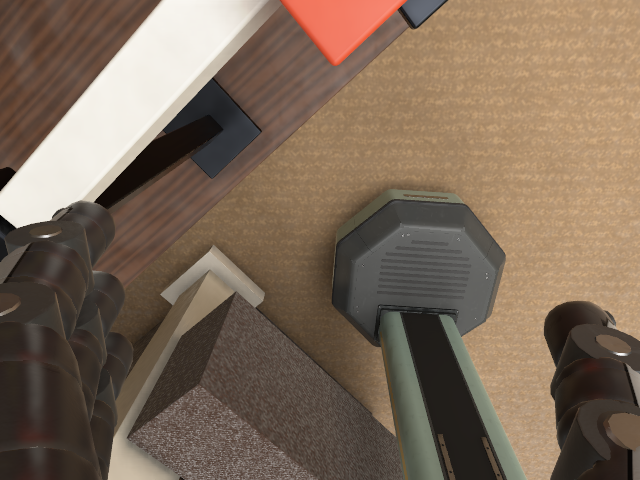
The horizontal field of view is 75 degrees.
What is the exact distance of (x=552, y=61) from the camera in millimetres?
1259

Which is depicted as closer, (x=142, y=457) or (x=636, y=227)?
(x=142, y=457)

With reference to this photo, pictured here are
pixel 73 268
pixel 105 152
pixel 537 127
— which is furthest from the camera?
pixel 537 127

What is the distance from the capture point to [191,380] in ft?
2.706

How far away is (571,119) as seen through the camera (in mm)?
1324

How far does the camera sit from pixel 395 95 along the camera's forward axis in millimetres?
1308

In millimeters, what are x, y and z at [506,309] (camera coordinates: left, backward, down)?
(-714, -1608, 266)

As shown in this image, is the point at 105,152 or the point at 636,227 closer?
the point at 105,152

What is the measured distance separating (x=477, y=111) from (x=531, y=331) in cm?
89.3

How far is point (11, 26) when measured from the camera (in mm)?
531

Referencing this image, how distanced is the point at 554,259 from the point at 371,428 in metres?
0.901

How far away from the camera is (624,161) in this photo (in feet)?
4.501

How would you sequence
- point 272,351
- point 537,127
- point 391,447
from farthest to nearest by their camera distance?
1. point 537,127
2. point 391,447
3. point 272,351

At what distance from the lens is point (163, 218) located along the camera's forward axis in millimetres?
631

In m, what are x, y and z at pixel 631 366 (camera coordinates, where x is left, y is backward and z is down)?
(-0.074, -0.100, 0.030)

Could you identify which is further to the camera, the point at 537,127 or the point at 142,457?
the point at 537,127

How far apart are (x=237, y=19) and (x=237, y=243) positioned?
1403mm

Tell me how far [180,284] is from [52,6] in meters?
1.120

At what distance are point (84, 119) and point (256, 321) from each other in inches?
37.33

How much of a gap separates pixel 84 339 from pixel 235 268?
4.809ft

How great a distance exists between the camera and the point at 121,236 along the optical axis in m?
0.644

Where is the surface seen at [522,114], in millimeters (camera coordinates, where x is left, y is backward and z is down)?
(-637, -1321, -395)

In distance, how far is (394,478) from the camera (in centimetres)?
112.5
